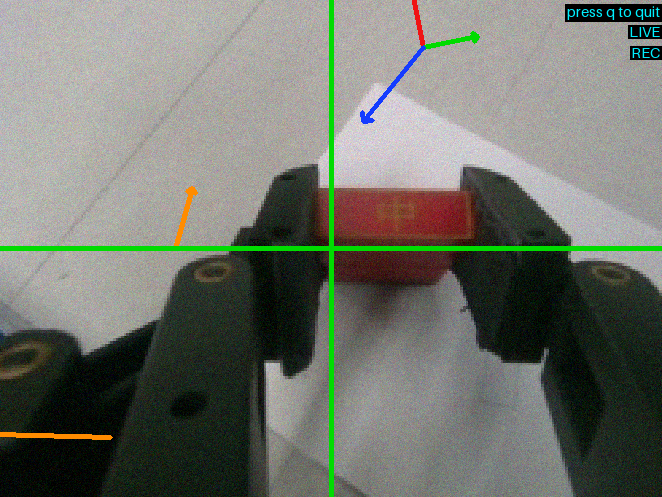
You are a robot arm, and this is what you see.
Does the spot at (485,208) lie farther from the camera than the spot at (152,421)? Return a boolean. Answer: True
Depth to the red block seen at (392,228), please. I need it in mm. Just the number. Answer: 100
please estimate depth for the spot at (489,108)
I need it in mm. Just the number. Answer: 142
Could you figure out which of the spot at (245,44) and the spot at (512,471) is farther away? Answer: spot at (245,44)
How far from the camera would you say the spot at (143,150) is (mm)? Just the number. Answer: 147
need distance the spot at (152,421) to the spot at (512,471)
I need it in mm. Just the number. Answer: 97
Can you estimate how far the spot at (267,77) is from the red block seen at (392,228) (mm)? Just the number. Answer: 81
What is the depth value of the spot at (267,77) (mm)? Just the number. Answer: 151
